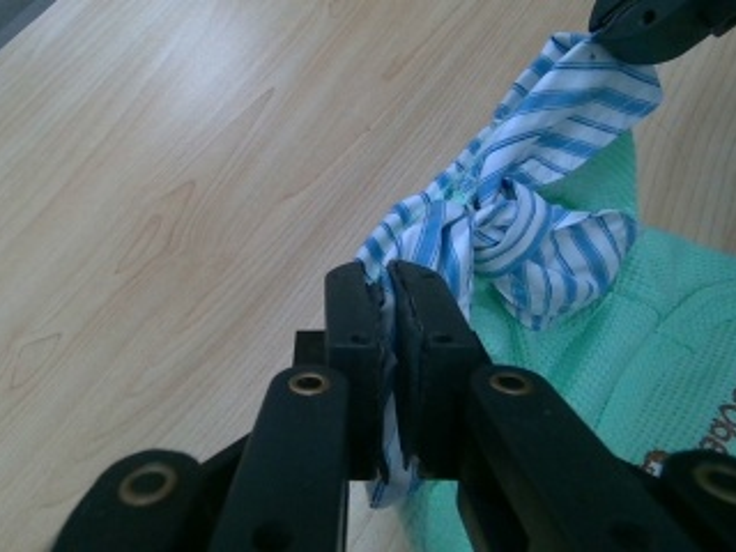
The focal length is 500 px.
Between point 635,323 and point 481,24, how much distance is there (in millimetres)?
183

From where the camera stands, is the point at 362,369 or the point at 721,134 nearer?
the point at 362,369

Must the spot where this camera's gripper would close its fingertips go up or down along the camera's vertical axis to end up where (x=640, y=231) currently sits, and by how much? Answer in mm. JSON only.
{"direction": "up", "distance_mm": 26}

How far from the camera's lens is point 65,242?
0.775 ft

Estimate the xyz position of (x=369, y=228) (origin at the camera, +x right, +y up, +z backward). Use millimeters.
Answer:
(0, 22, -234)

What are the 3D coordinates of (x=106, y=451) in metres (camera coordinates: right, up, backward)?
(-0.107, -0.073, -0.195)

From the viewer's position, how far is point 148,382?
20.7 centimetres

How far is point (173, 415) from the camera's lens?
0.660 ft

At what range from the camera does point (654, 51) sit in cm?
10.6

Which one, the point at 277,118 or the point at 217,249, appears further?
the point at 277,118

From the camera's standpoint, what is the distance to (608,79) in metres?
0.113

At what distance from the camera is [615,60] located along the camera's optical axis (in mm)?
111

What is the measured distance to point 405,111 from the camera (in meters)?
0.262

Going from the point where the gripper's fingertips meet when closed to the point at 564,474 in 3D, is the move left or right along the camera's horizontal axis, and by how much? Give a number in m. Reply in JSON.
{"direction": "right", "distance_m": 0.020}

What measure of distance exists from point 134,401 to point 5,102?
8.24 inches

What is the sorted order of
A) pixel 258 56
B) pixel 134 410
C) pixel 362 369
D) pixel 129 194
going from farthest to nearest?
pixel 258 56 > pixel 129 194 > pixel 134 410 > pixel 362 369

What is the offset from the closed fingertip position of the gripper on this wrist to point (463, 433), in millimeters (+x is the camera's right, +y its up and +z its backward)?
(13, -17, 37)

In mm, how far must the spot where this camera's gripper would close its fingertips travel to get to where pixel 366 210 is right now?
131

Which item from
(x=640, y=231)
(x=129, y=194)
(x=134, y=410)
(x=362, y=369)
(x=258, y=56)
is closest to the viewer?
(x=362, y=369)

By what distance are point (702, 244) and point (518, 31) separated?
0.147 metres

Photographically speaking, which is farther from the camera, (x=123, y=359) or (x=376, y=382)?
(x=123, y=359)

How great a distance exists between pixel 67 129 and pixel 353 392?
27.2 centimetres

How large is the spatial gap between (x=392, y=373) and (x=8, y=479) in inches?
7.64

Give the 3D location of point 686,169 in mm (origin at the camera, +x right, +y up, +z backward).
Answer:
(146, 49, -241)

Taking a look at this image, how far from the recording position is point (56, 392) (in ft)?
0.675

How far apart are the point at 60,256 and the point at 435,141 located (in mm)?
195

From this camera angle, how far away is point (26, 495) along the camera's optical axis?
0.189m
